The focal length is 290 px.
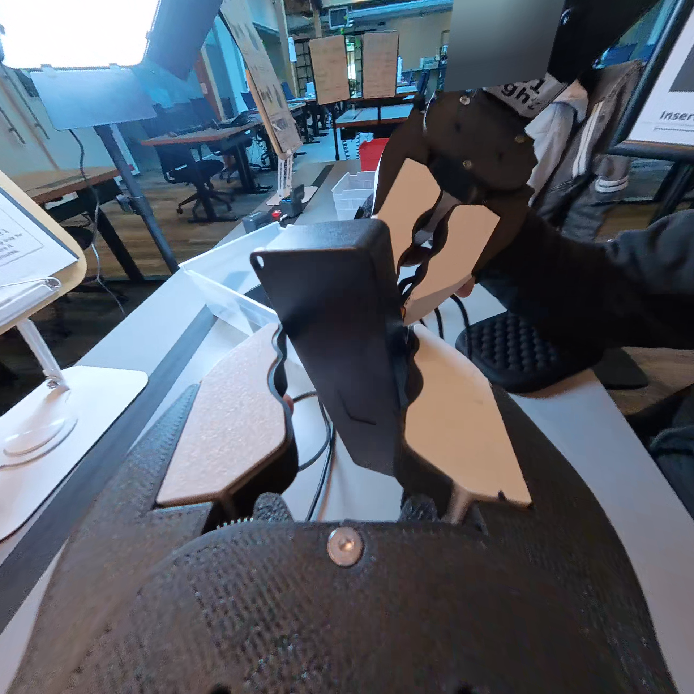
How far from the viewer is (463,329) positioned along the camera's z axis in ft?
1.47

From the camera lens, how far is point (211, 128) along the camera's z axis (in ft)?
10.01

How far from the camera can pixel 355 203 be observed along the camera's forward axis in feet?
2.67

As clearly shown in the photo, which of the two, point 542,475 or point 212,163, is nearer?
point 542,475

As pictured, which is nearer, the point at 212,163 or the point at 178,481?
the point at 178,481

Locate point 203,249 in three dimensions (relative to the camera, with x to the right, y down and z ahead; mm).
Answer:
(-1288, -872, 2617)

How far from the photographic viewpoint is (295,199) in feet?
3.06

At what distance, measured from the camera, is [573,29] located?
0.395 feet

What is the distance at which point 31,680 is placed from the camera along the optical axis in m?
0.04

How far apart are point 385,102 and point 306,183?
2.38 meters

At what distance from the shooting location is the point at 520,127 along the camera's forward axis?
176mm

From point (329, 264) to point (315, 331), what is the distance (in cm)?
3.2

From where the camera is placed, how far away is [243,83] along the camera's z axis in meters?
4.83

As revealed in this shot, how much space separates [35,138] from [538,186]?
230.02 inches

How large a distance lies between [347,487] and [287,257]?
0.842 feet

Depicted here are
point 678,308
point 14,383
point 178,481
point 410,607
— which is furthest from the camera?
point 14,383

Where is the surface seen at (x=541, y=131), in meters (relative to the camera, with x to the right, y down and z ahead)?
(0.540, -0.599, 0.809)

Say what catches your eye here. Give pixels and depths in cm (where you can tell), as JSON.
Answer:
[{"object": "clear plastic bin", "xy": [353, 195]}, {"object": "white table", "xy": [157, 330], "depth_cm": 51.9}, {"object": "black USB hub", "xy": [326, 285], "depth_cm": 10.2}, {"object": "white stand", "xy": [41, 351], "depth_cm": 37.0}]
